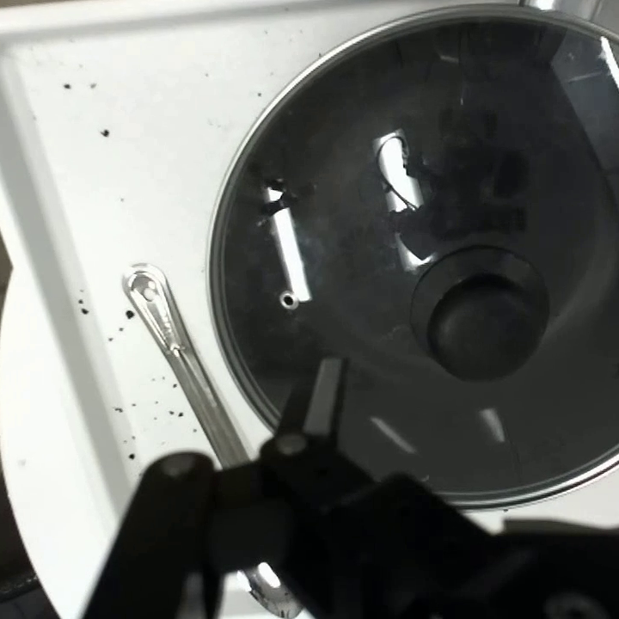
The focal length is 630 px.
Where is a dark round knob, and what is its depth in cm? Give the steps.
Location: (487, 323)
Endpoints: (442, 298), (526, 359)
Span in pixels = √((526 - 442)² + (359 - 298)²) = 104 px
Physical span ≈ 4.0 cm
Depth = focal length × physical span / span in pixels = 630 × 4.0 / 104 = 24.2 cm
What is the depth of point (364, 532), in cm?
9.0
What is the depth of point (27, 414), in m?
0.470
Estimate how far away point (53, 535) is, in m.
0.512
